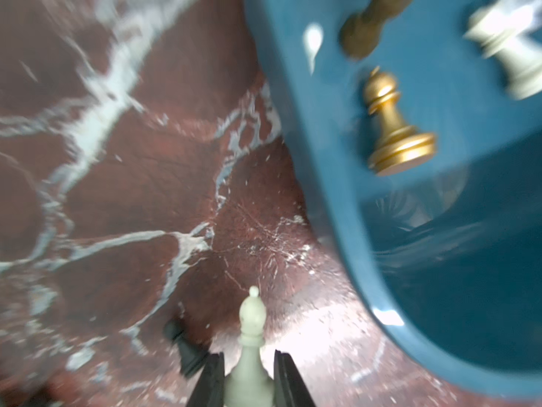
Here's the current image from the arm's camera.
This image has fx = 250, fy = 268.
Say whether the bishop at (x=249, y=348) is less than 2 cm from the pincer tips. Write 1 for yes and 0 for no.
1
